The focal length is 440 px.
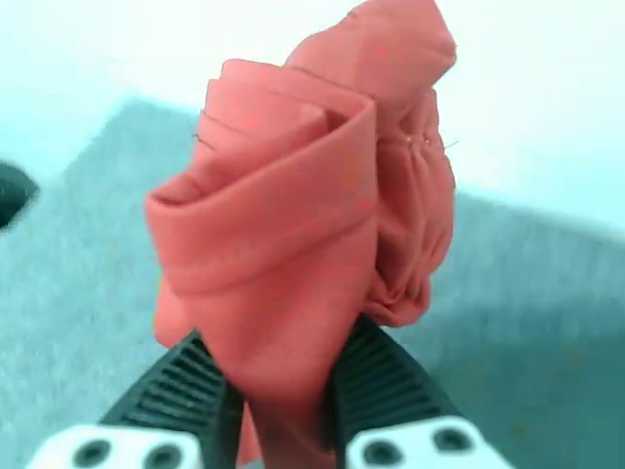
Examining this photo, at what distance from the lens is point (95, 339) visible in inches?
14.78

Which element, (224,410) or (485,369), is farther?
(485,369)

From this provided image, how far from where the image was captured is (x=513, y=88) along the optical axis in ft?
1.304

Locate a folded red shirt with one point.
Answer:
[303,244]

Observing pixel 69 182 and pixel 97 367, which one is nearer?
pixel 97 367

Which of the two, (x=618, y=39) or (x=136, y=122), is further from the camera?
(x=136, y=122)

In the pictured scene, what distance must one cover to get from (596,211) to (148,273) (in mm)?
376

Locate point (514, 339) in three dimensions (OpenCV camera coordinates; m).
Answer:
(0.147, 0.078, 0.316)

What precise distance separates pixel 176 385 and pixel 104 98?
0.525 meters

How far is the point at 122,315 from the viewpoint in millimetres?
382

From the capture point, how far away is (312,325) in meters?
0.094

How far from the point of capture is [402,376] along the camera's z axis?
92mm

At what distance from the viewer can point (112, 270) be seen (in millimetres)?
405

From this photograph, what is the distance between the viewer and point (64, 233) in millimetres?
435

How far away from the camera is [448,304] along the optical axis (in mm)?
336

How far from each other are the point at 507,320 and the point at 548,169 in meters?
0.139

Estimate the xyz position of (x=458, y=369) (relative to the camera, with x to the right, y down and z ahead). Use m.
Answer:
(0.107, 0.099, 0.314)

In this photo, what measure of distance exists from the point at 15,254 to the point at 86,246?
0.077 metres
